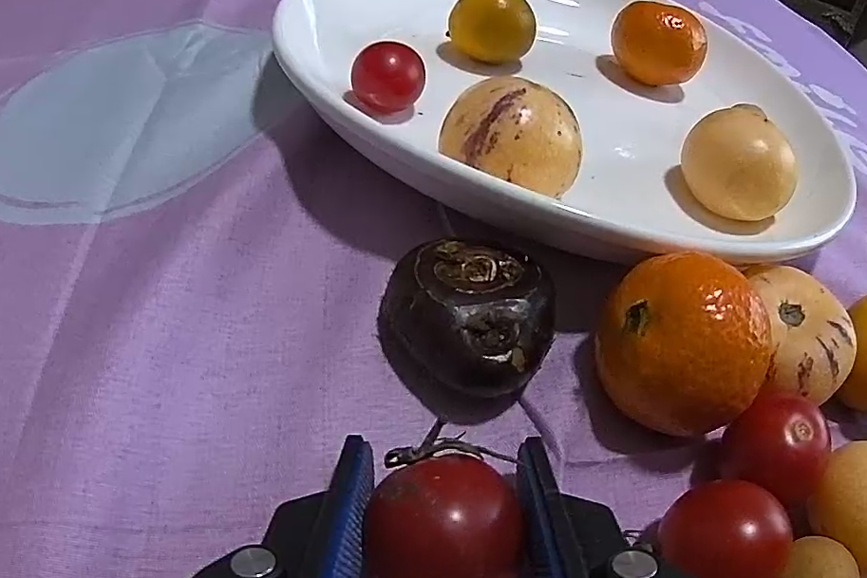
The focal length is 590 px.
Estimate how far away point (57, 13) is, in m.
0.276
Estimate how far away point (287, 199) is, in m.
0.184
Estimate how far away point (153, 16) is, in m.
0.274
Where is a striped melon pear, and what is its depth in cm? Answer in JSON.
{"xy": [507, 139], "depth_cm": 15.8}
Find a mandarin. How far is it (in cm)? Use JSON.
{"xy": [657, 41], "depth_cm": 24.1}
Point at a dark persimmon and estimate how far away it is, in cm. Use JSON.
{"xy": [470, 316], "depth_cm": 13.7}
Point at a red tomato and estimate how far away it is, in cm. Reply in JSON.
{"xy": [442, 535], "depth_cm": 9.7}
